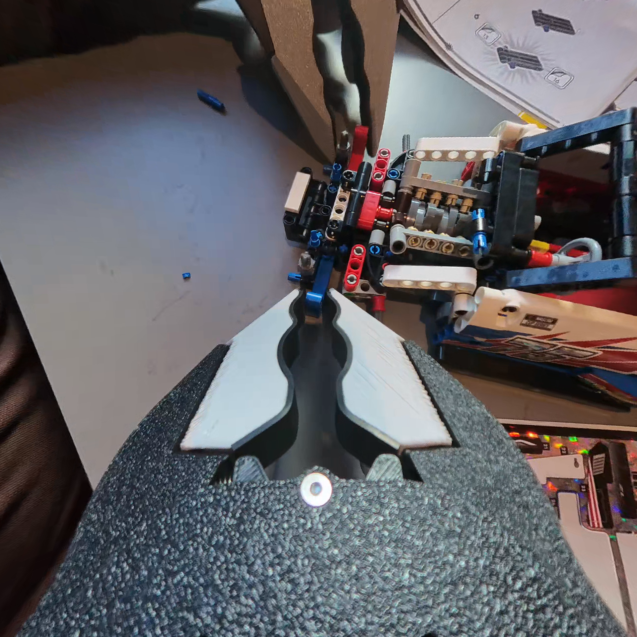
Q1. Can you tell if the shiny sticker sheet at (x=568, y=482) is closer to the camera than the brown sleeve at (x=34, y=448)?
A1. yes

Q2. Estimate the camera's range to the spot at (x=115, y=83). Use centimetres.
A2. 20.5 centimetres from the camera.

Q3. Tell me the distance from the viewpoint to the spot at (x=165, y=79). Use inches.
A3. Looks like 8.1 inches.

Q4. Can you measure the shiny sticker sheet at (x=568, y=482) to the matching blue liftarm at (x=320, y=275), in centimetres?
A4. approx 16.2 centimetres

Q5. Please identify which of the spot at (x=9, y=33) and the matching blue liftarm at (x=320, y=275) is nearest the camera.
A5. The matching blue liftarm at (x=320, y=275), by the look of it.

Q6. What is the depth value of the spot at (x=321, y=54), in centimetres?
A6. Roughly 20.9 centimetres from the viewpoint.

